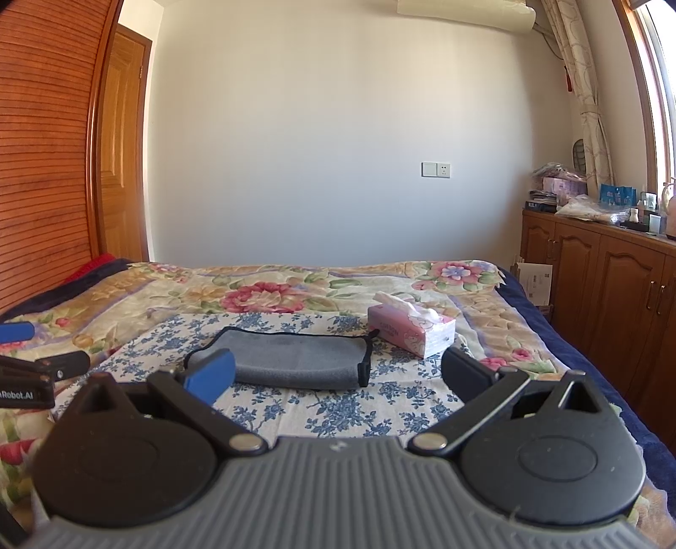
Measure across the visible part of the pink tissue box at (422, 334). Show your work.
True span ≈ 17.5 cm
Opposite edges: (368, 324), (454, 340)
Apparent span = √((454 − 368)² + (340 − 324)²) = 87 px
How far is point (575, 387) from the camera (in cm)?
6.7
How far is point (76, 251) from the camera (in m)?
0.85
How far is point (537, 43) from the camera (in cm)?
137.5
